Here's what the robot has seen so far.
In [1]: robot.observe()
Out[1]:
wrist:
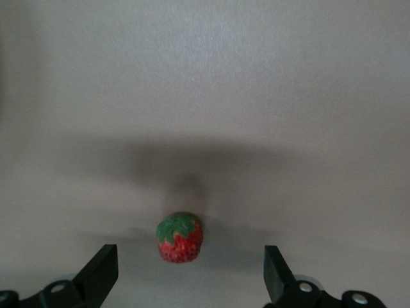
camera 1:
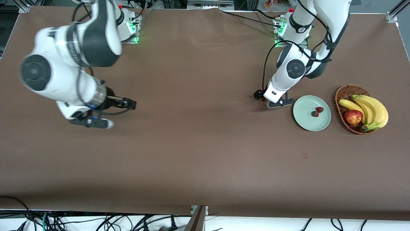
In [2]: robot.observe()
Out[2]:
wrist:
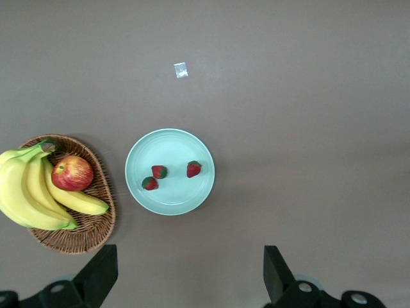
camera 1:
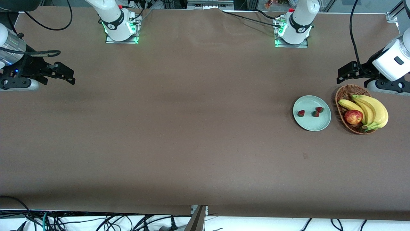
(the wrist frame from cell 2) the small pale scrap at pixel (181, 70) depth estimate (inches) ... 21
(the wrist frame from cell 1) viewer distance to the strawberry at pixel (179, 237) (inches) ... 6
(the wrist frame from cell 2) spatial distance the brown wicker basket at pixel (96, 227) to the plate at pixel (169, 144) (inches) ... 10
